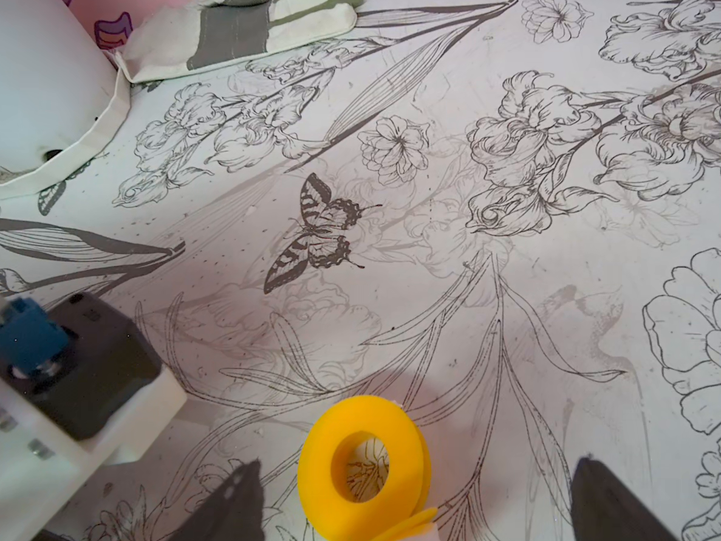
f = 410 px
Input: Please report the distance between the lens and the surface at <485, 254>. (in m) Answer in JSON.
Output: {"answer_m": 0.243}
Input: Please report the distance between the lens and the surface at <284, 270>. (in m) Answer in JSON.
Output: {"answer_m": 0.280}
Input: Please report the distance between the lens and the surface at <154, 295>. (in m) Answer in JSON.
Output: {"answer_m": 0.302}
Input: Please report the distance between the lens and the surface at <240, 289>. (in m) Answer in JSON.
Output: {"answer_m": 0.284}
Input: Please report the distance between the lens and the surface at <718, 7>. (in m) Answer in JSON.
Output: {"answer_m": 0.274}
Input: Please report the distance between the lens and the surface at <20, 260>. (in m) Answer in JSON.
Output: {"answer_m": 0.356}
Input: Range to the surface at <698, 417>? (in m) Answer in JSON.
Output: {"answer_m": 0.175}
